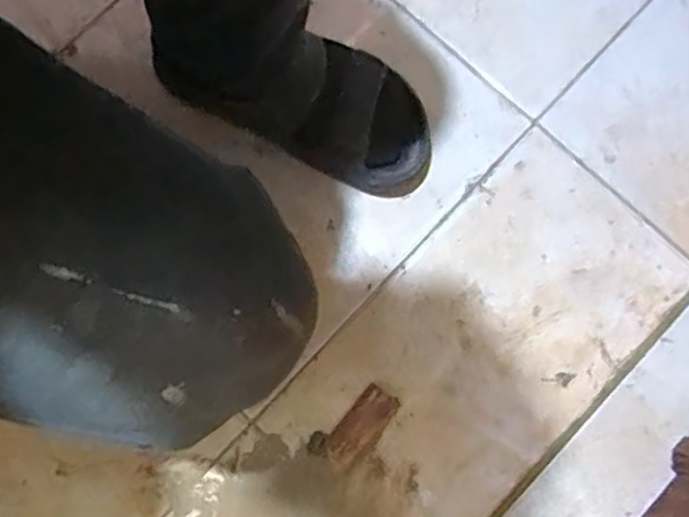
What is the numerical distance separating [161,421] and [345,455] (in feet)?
0.852

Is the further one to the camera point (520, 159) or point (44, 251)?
point (520, 159)

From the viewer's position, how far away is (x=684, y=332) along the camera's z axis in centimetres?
63.0

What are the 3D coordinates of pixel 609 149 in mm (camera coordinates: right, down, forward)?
(265, -109, 687)

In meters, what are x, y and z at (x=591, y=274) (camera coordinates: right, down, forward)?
(0.240, 0.015, 0.672)

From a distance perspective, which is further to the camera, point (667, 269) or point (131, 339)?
point (667, 269)

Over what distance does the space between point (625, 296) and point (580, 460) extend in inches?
6.39

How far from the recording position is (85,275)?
1.181 ft

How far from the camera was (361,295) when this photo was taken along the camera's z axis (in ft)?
2.215

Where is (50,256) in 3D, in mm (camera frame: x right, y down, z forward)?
(-145, -1, 355)

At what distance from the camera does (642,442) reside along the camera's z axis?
620 millimetres

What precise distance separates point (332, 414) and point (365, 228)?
0.180m

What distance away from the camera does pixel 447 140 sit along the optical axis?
689mm

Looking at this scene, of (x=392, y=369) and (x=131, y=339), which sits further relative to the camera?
(x=392, y=369)

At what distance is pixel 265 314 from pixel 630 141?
0.466 metres

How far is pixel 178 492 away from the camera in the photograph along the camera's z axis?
650 mm

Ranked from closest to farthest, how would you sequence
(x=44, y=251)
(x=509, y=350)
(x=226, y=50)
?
(x=44, y=251)
(x=226, y=50)
(x=509, y=350)

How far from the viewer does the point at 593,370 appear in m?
0.653

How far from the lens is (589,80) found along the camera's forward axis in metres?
0.706

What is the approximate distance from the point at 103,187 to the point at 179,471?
370 mm

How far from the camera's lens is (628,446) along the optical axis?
623mm

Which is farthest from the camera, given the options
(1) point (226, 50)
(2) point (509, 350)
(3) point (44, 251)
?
(2) point (509, 350)

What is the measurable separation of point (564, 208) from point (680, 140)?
141mm
